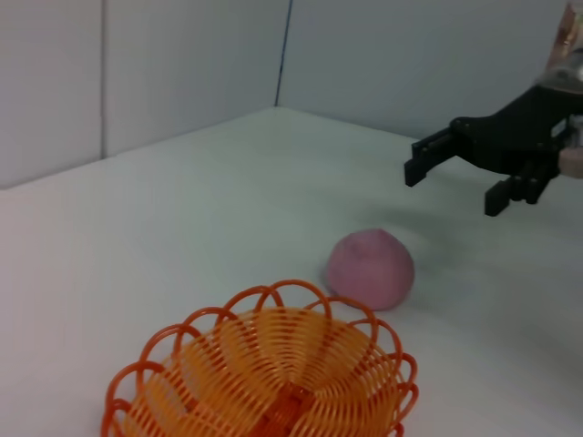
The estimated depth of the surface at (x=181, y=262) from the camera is 0.418 m.
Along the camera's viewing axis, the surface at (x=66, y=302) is 0.356 m out.
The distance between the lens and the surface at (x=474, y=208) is 0.594 m.
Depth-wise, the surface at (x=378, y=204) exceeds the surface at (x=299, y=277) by 0.152 m.
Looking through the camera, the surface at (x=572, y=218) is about 0.599 m away.
